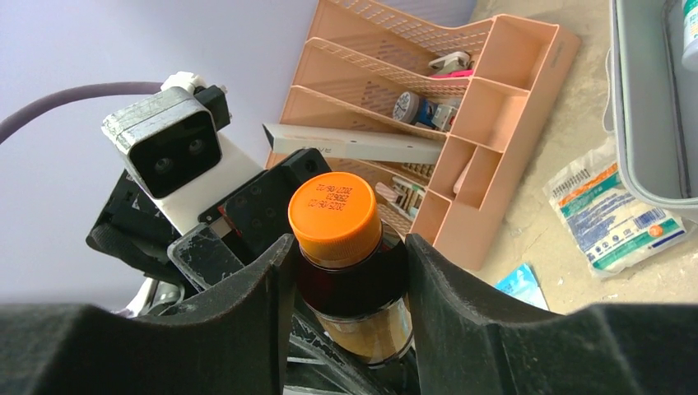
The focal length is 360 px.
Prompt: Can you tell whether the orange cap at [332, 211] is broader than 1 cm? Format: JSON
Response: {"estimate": true}

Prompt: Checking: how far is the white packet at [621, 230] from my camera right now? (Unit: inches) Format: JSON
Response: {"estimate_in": 12.9}

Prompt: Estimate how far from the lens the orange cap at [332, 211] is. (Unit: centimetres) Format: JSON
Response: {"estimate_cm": 11.5}

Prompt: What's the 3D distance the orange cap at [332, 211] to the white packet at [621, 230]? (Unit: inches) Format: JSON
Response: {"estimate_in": 13.1}

